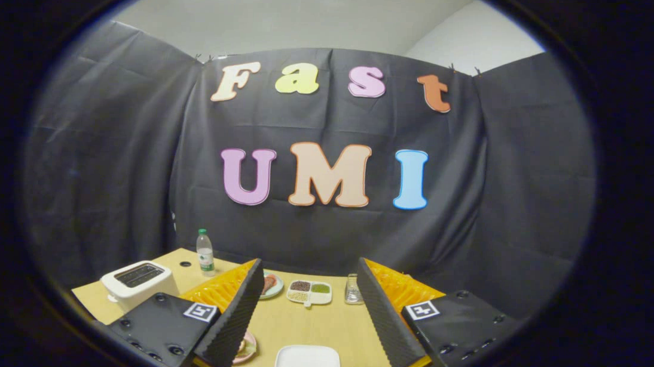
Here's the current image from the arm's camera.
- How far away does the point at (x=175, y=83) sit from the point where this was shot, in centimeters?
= 79.3
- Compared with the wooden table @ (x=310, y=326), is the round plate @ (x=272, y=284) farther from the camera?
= Yep
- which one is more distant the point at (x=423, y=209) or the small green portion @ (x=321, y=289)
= point at (x=423, y=209)
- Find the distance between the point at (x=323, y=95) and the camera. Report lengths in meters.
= 0.916
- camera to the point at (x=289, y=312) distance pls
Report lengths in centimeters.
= 47.7
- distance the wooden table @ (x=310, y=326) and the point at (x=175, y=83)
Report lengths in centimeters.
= 155.2
